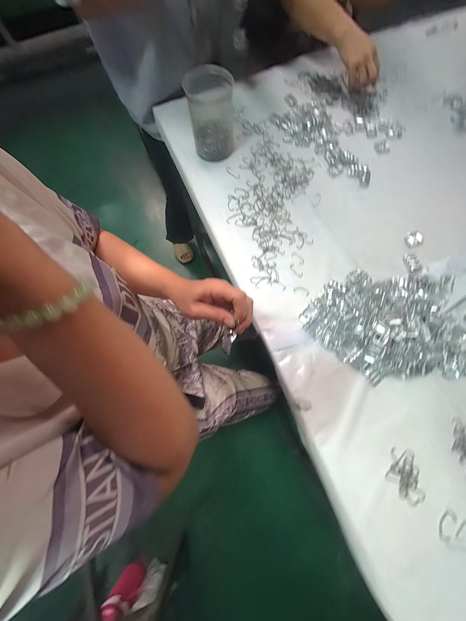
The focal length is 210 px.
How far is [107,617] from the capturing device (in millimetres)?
726

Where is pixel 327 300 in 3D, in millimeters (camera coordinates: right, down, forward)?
(188, -20, 422)

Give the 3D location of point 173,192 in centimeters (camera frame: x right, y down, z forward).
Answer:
(-32.4, -64.3, 115.5)

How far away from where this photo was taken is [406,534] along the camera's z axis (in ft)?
1.07

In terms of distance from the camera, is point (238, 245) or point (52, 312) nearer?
point (52, 312)

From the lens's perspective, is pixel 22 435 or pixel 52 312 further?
pixel 22 435

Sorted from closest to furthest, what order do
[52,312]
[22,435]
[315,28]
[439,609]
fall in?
[52,312] → [22,435] → [439,609] → [315,28]

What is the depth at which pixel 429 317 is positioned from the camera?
389 millimetres

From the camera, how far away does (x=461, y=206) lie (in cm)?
48.8

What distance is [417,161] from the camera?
1.682 feet

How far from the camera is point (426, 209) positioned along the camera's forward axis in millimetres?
485

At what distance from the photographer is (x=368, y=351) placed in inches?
15.39

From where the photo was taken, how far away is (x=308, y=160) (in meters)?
0.54

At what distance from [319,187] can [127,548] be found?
65.36 inches

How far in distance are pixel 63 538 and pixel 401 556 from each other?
1.530ft

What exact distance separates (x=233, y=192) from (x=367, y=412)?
549 millimetres

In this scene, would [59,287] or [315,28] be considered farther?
[315,28]

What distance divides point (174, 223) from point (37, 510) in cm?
133.1

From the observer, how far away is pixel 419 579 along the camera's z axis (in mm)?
311

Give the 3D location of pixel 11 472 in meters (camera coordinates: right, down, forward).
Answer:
(-0.141, 0.103, 0.135)

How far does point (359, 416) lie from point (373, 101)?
32.24 inches

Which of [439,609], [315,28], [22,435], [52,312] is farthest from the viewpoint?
[315,28]

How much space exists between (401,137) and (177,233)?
106.7 centimetres
